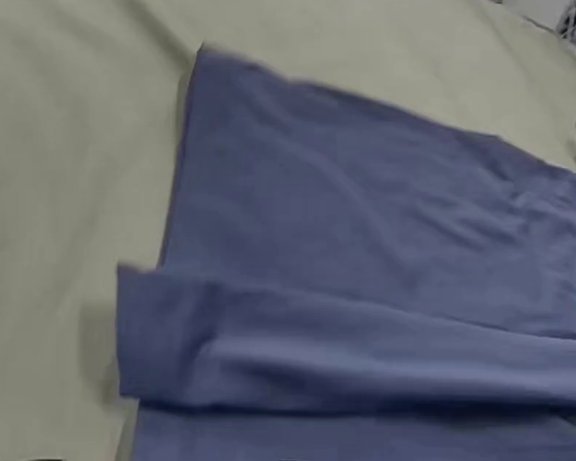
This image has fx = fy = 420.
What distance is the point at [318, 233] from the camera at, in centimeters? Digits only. 21.4
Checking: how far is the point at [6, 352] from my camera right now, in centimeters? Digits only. 13.0
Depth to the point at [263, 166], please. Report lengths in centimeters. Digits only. 23.0
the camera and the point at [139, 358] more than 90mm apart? yes
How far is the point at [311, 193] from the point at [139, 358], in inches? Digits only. 5.2
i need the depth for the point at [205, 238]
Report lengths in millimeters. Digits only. 191
